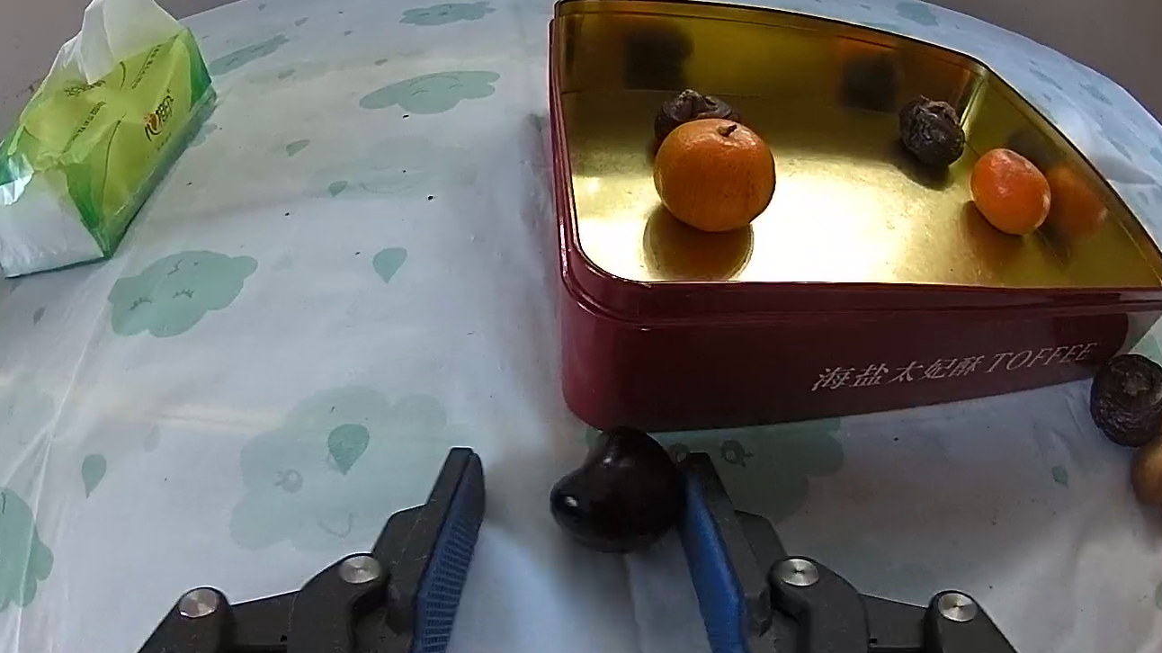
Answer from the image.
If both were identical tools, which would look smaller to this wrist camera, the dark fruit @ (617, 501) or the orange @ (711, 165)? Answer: the orange
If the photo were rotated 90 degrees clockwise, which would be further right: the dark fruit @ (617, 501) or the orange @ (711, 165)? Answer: the orange
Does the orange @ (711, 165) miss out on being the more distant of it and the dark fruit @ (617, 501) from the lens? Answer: no
